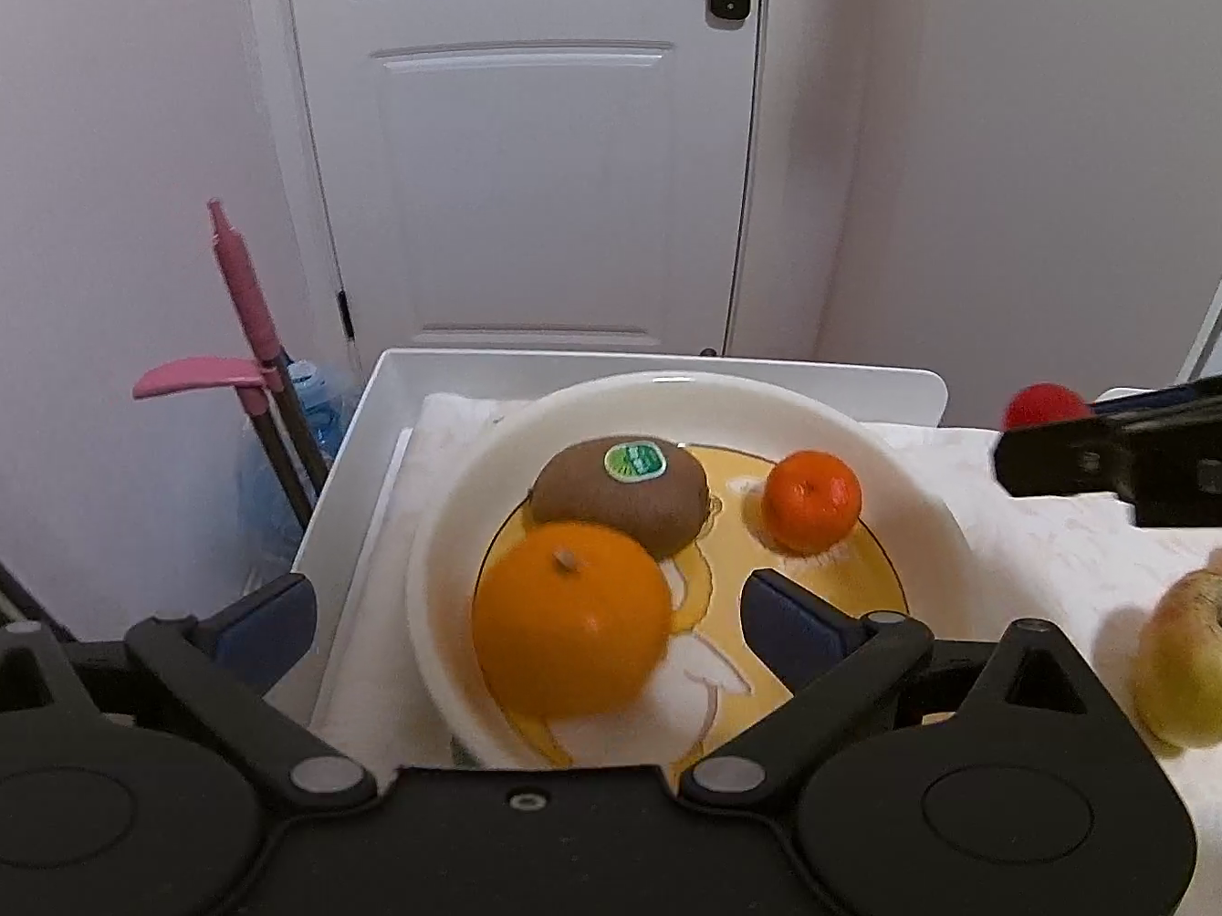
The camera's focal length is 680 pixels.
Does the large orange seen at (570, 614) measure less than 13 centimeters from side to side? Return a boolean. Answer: true
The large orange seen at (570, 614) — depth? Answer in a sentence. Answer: The large orange seen at (570, 614) is at a depth of 17.8 centimeters.
